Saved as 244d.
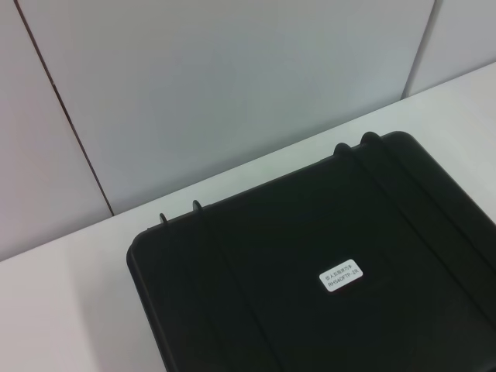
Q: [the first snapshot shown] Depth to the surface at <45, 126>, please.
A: 40 cm.
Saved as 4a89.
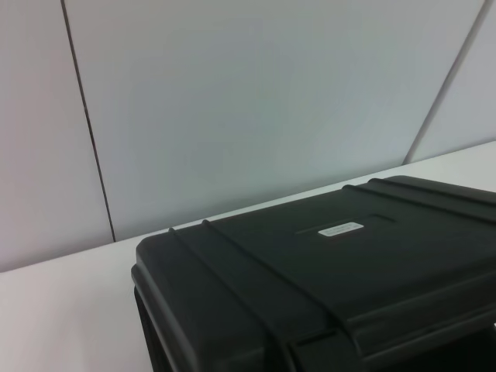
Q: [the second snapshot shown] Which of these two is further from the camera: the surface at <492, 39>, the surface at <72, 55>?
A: The surface at <492, 39>.
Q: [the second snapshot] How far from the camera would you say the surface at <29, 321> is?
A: 46 cm.
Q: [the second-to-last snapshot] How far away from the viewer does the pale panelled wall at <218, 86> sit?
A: 46 cm.
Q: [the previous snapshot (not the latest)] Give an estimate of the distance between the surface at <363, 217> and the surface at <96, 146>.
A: 25 cm.
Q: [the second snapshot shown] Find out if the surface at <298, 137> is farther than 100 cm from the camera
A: Nope.
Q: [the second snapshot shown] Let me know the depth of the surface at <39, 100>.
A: 37 cm.
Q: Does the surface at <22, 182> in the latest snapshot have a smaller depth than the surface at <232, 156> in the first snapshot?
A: Yep.
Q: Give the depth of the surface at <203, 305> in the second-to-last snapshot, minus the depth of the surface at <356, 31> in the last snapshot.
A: -12 cm.
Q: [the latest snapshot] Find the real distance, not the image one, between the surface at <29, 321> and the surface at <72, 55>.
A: 26 cm.
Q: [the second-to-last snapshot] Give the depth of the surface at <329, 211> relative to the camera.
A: 37 cm.
